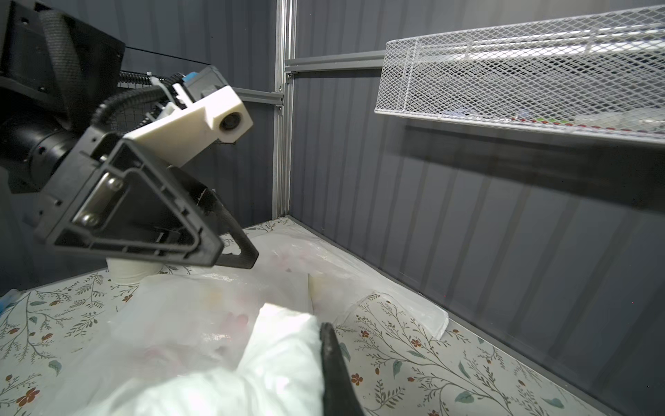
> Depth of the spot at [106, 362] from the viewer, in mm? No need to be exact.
around 331 mm
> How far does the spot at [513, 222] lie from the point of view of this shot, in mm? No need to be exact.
around 406 mm
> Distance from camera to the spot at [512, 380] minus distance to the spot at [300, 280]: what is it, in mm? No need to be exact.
around -152 mm
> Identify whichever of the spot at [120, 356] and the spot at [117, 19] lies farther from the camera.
the spot at [117, 19]
